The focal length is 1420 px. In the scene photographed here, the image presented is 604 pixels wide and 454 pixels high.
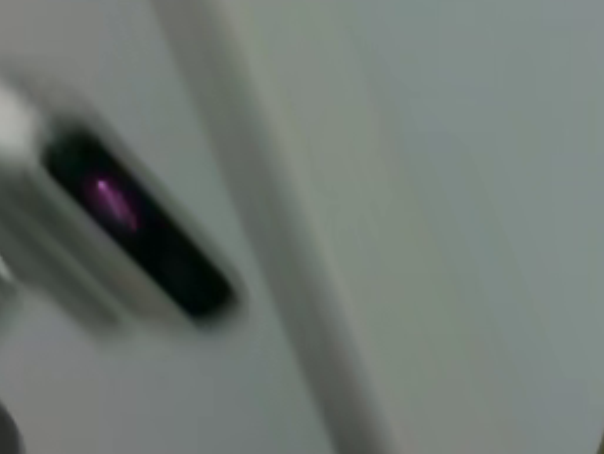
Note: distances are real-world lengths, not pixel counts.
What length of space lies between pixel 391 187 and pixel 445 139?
0.114 metres

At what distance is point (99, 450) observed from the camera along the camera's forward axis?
1351 millimetres

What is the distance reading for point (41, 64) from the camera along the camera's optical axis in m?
1.315

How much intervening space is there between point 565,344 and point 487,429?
0.170 m

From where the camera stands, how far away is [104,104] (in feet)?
4.321

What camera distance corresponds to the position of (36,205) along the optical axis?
0.381m

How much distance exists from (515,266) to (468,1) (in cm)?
15.8

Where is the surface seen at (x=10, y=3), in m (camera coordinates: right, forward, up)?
(-0.259, 1.311, 0.199)

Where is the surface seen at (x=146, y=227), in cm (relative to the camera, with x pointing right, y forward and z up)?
(-4.1, 38.5, 0.0)

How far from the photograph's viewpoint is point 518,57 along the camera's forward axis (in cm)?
70.4

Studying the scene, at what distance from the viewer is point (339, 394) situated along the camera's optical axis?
1.233 metres

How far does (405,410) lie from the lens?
1.067 metres

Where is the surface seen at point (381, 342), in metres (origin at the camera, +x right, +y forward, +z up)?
(0.060, 1.061, -0.086)

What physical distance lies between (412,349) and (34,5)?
0.522m

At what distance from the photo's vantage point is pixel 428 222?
0.895 meters

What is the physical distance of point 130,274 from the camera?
38.8cm
